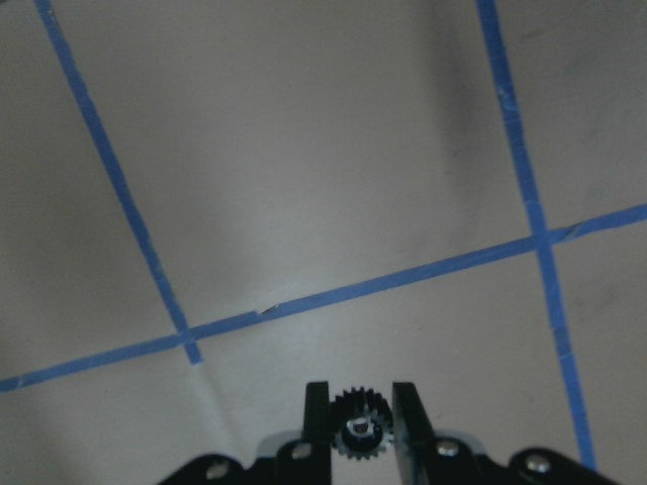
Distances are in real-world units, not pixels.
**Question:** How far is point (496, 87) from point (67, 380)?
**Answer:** Approximately 35.7 centimeters.

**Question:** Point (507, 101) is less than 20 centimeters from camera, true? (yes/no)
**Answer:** No.

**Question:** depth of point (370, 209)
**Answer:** Approximately 29.7 centimeters.

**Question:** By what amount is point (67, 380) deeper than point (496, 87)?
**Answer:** Approximately 7.6 centimeters.

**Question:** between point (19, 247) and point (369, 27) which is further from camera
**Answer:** Point (19, 247).

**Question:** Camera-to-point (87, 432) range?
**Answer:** Approximately 36.0 centimeters.

